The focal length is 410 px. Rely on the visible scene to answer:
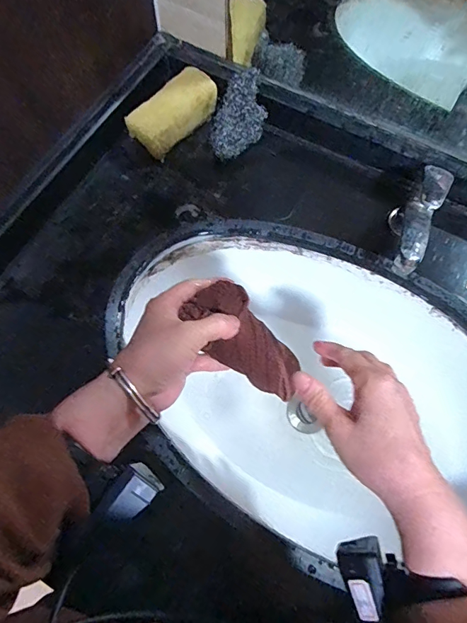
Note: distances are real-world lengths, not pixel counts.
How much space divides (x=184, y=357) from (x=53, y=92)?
33.6 cm

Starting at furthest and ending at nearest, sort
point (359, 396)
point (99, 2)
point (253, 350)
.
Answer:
1. point (99, 2)
2. point (253, 350)
3. point (359, 396)

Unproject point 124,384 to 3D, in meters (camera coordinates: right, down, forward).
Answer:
(-0.078, 0.052, 0.293)

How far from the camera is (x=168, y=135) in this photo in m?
0.519

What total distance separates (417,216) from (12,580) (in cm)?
45.7

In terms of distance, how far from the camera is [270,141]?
521 mm

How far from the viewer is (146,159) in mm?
539

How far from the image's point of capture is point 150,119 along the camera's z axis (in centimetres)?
49.9

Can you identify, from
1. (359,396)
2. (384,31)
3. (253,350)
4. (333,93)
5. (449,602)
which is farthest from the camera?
(384,31)

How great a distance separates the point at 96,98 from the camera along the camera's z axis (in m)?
0.495

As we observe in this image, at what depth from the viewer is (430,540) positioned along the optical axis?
0.247 m

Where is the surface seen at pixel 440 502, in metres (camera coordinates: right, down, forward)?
(0.129, 0.119, 0.256)

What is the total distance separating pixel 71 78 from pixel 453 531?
53.5cm

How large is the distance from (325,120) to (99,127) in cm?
27.8

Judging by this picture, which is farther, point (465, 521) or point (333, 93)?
point (333, 93)

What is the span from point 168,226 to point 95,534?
33.9cm

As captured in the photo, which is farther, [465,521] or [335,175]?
[335,175]

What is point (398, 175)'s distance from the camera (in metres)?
0.493

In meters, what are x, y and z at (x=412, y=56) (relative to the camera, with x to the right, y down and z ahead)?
(0.324, -0.462, 0.746)

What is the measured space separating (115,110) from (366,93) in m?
0.303

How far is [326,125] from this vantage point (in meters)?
0.504

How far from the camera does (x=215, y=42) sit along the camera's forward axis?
1.681 feet

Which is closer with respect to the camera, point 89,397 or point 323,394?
point 89,397
